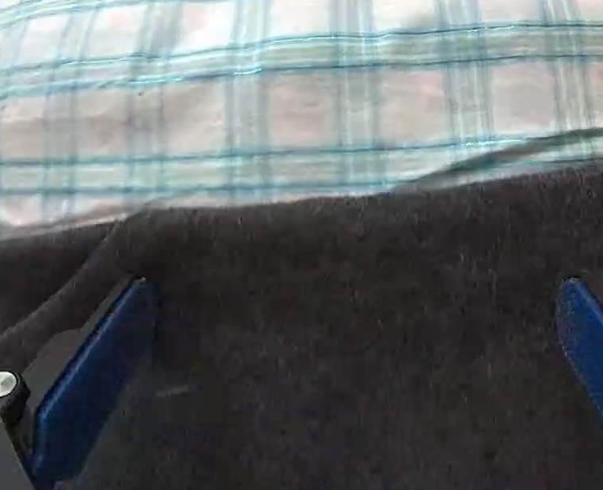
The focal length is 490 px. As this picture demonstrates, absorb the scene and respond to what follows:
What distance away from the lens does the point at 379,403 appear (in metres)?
0.106

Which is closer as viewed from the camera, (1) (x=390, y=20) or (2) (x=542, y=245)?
(2) (x=542, y=245)

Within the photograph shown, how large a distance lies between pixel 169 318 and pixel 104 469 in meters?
0.046

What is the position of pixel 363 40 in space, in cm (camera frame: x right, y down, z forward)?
(1.8, -6.0, 13.6)

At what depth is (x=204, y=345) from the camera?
0.376ft

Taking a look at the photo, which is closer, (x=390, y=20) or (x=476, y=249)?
(x=476, y=249)

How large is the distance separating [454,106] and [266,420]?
0.097 metres

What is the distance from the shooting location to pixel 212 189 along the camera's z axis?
137mm

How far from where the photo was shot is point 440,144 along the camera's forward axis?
5.12 inches

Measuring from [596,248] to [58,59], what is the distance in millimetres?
178

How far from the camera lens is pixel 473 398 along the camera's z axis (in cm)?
10.3

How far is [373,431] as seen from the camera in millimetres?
105

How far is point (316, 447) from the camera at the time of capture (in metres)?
0.106

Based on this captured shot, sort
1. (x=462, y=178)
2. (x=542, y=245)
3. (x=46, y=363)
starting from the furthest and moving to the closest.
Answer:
(x=462, y=178) > (x=542, y=245) > (x=46, y=363)

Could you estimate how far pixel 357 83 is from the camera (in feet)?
0.442

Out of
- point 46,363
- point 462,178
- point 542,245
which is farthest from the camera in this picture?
point 462,178

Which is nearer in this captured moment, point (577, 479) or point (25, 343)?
point (577, 479)

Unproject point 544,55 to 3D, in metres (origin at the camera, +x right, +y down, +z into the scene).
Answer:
(0.072, -0.054, 0.126)

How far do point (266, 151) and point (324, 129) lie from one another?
18mm

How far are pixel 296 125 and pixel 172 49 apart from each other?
50 mm

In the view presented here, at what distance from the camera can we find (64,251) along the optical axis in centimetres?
12.0

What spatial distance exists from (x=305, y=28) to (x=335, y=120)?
32mm

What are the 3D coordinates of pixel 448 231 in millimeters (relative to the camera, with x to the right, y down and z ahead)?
(34, -2, 111)
